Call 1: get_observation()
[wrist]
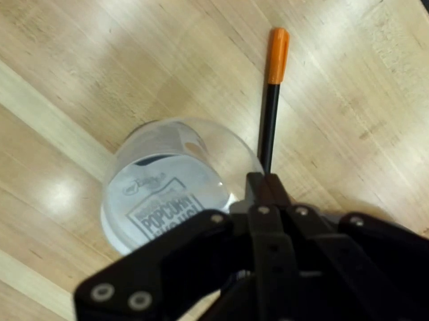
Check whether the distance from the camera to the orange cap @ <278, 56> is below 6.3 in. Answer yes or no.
no
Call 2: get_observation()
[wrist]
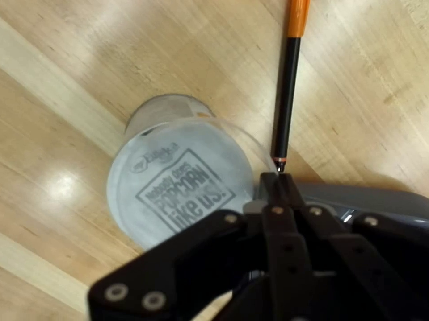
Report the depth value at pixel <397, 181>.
about 11.7 in
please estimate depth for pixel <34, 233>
about 10.4 in
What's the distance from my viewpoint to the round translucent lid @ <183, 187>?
about 6.6 in
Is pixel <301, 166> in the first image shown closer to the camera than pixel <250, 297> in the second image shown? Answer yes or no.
no
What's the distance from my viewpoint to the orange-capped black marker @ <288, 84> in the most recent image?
about 9.5 in
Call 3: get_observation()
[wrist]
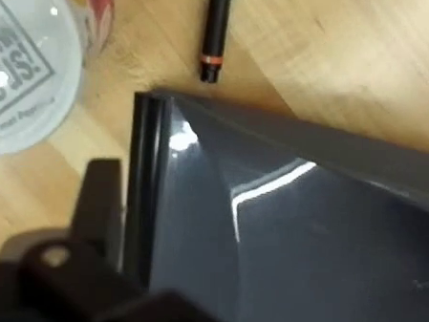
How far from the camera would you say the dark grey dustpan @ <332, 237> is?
about 14.0 in
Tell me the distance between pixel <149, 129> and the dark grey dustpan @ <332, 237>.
about 4.2 in
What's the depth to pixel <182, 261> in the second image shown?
about 3.7 in
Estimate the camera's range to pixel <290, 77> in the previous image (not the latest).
about 9.4 in
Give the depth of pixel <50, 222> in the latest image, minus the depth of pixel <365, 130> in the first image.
2.8 in
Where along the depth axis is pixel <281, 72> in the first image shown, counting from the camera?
about 10.1 in
